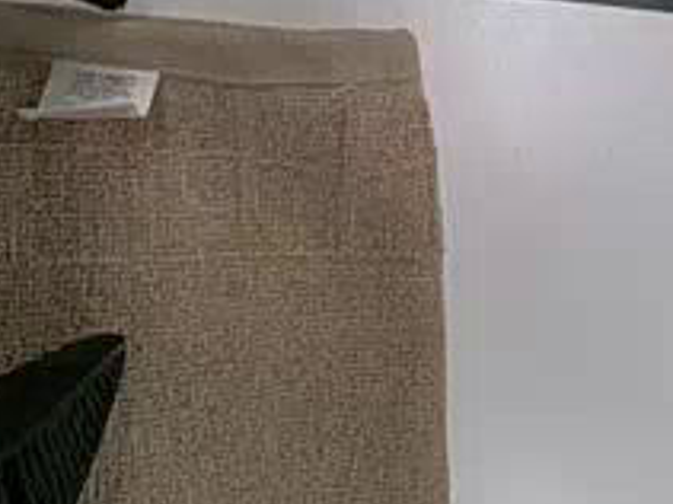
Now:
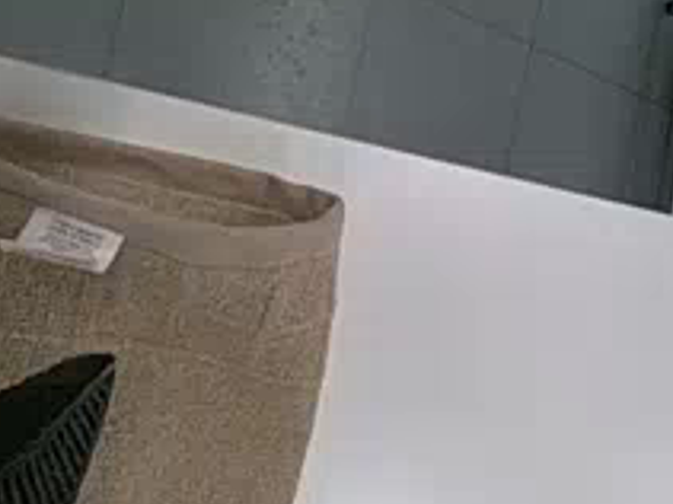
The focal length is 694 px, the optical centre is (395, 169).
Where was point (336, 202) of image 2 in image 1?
[403, 32]
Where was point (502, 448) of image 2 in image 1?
[671, 318]
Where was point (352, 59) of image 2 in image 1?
hidden
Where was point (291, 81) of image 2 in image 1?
hidden
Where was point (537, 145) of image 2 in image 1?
hidden
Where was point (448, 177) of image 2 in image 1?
[522, 7]
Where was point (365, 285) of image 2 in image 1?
[460, 145]
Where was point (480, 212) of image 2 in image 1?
[570, 43]
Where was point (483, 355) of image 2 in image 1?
[619, 211]
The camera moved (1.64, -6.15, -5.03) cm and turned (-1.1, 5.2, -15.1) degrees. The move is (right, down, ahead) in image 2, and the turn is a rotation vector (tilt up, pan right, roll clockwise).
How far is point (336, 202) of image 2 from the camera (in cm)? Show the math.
Same point in image 1: (403, 32)
Lens distortion: small
Without the rotation = (403, 32) rotated by (1.1, -5.2, 15.1) degrees = (378, 17)
Parallax in y = 17 - 202 = -185 px
Pixels from centre = 17 - 169 = -152 px
Depth = (focal length * move down - pixels from centre * move ahead) / parallax = (694 * (-6.15) - (-152) * (-5.03)) / (-185) = (-4268.1 - 764.56) / (-185) = -5032.66 / (-185) = 27.2 cm
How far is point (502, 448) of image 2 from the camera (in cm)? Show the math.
Same point in image 1: (671, 318)
Lens distortion: small
Without the rotation = (671, 318) rotated by (1.1, -5.2, 15.1) degrees = (556, 357)
Parallax in y = 357 - 448 = -91 px
Pixels from centre = 357 - 169 = 188 px
Depth = (focal length * move down - pixels from centre * move ahead) / parallax = (694 * (-6.15) - 188 * (-5.03)) / (-91) = (-4268.1 - (-945.64)) / (-91) = -3322.46 / (-91) = 36.5 cm
